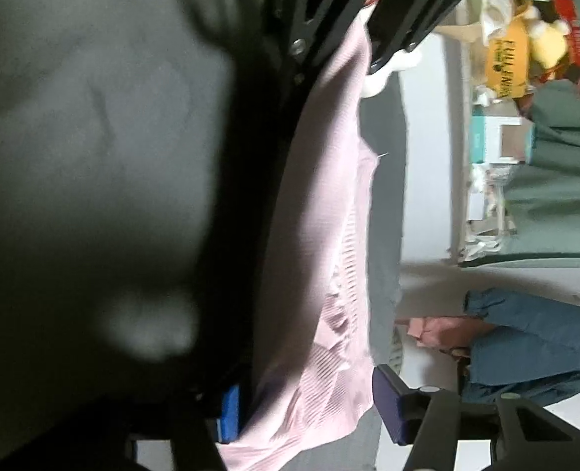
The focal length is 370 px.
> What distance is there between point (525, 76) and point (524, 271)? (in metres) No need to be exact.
0.79
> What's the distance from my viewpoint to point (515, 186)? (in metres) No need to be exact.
1.29
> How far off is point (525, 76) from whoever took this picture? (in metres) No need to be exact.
0.88
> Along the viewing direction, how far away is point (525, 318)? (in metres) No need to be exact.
1.01
